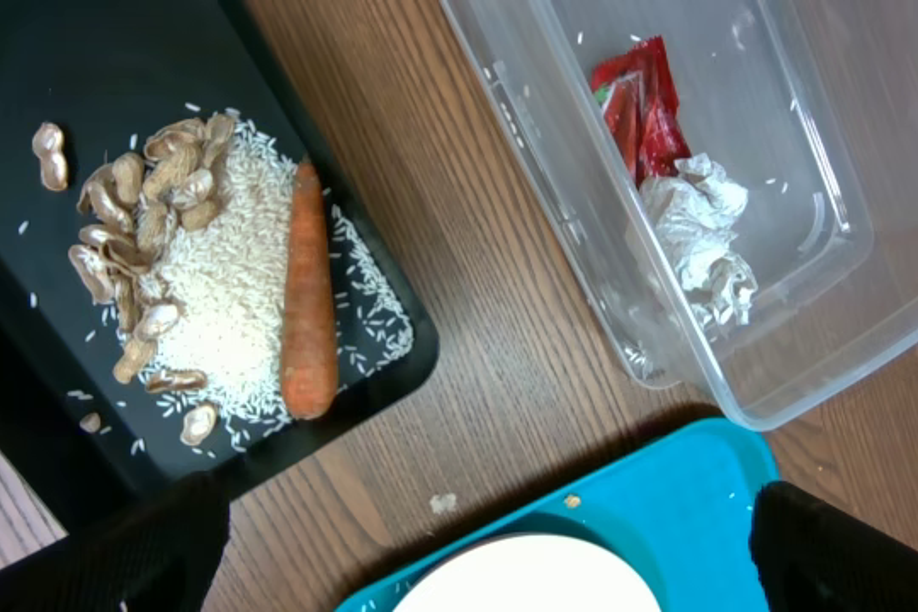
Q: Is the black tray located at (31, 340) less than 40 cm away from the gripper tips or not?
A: yes
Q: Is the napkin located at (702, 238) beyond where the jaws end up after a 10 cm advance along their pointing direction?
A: yes
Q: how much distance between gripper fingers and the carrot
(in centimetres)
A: approx. 20.0 cm
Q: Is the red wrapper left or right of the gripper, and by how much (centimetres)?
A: right 7.9 cm
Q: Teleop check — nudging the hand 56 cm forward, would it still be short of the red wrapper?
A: no
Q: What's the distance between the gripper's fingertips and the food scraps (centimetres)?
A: approx. 22.5 cm
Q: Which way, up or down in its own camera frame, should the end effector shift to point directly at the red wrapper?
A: up
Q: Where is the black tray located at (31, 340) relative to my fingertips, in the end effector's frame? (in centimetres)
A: left 22.0 cm, down 5.7 cm and forward 15.6 cm
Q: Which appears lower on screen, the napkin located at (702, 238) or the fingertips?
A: the fingertips
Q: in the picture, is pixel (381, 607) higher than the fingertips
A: no
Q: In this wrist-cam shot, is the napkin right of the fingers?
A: yes
